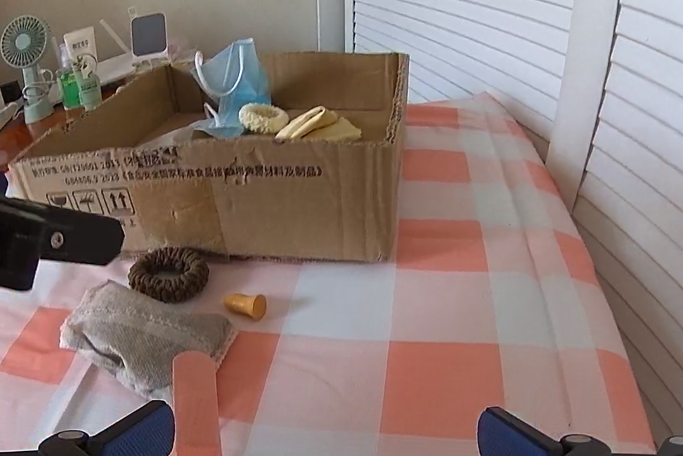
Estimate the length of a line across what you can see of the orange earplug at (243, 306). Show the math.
Real size ~ 2.3 cm
Opposite edges: (224, 306), (266, 308)
Size in the image = sqrt((266 - 224)**2 + (308 - 306)**2) = 42 px
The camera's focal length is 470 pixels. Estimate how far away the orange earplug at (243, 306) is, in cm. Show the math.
Distance from the camera = focal length * real size / size in the image = 470 * 2.3 / 42 = 25.7 cm
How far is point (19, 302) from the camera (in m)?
0.266
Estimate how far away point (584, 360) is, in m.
0.209
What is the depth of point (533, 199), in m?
0.321
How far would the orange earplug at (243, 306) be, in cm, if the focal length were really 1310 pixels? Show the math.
Distance from the camera = focal length * real size / size in the image = 1310 * 2.3 / 42 = 71.7 cm
